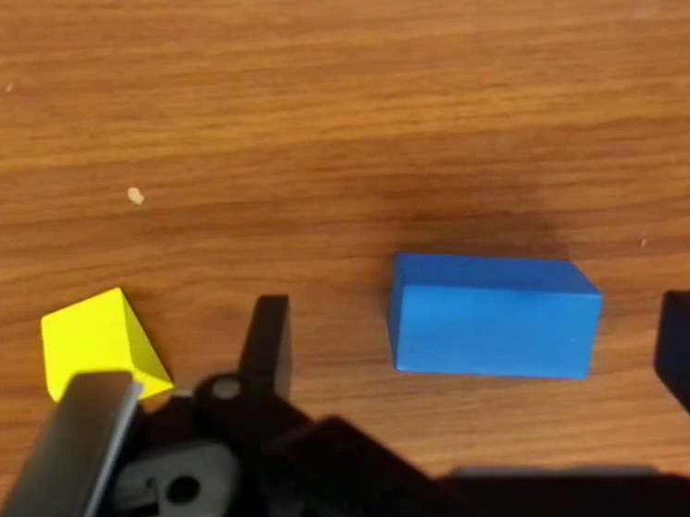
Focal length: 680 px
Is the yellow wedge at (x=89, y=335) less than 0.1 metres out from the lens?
no

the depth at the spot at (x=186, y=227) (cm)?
Its depth is about 22.6 centimetres.

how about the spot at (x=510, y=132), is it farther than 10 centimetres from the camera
yes

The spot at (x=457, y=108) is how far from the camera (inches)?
Depth: 8.4 inches.

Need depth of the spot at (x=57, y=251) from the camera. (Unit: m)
Estimated at 0.228 metres.

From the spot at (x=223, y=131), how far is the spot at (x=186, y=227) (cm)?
Roughly 3.5 centimetres in a straight line.

